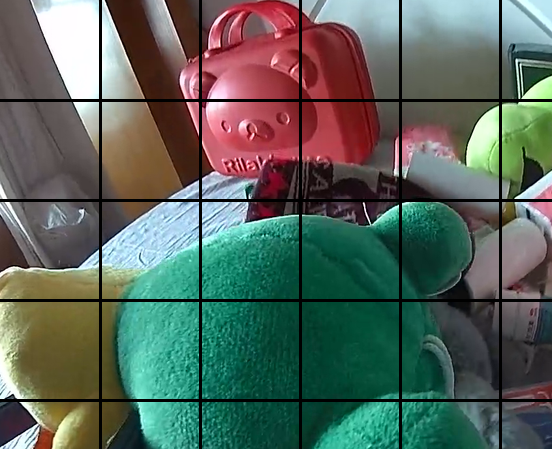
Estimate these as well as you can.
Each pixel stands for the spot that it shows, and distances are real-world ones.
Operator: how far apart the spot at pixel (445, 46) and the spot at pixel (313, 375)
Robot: The distance from the spot at pixel (445, 46) to the spot at pixel (313, 375) is 0.666 m.
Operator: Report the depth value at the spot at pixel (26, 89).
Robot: The depth of the spot at pixel (26, 89) is 1.305 m.
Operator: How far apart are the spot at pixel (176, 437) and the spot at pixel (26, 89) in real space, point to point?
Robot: The direct distance between the spot at pixel (176, 437) and the spot at pixel (26, 89) works out to 1.675 m.
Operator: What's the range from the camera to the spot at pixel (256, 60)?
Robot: As far as I can tell, the spot at pixel (256, 60) is 0.544 m from the camera.
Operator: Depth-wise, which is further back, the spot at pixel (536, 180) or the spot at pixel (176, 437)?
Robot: Of the pair the spot at pixel (536, 180) and the spot at pixel (176, 437), the one farther out is the spot at pixel (536, 180).
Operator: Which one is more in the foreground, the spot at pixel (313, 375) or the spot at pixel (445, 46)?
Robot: The spot at pixel (313, 375) and the spot at pixel (445, 46) differ in depth, and the closer of them is the spot at pixel (313, 375).
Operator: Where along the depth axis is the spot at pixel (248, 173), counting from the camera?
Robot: The depth of the spot at pixel (248, 173) is 0.680 m.
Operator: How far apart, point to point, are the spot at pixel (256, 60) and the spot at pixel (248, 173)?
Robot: The distance from the spot at pixel (256, 60) to the spot at pixel (248, 173) is 0.204 m.
